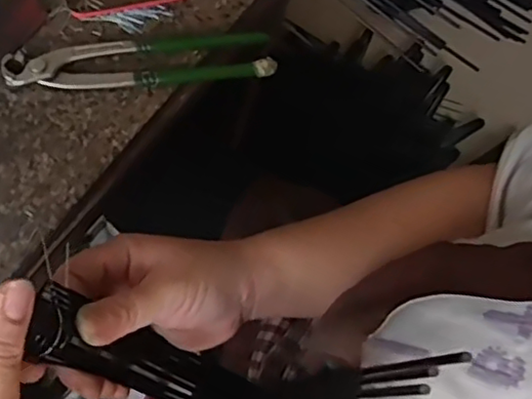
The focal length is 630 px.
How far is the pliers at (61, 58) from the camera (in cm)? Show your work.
Opposite edges: (3, 79), (270, 58)
Real size parallel to the image plane ≈ 19.9 cm
Size in pixels = √((270 − 3)² + (79 − 58)²) = 268 px
Distance = focal length × real size ÷ size in pixels = 630 × 19.9 ÷ 268 = 46.8 cm
